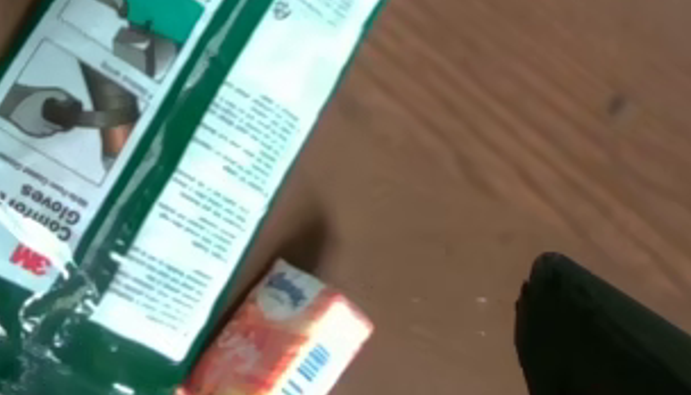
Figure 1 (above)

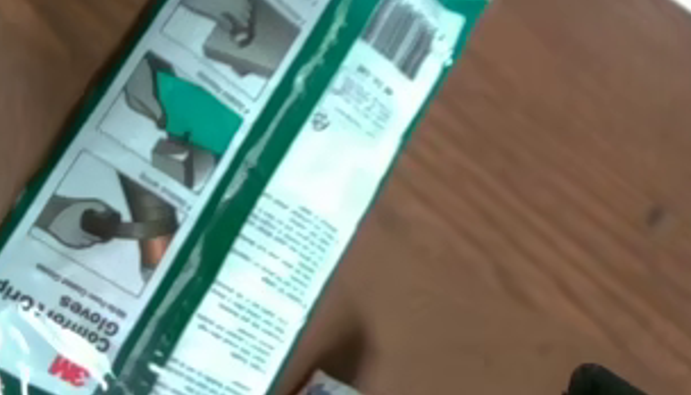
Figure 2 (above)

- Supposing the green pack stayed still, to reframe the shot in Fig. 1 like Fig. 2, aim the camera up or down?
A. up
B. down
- A
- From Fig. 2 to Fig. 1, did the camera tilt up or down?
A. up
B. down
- B
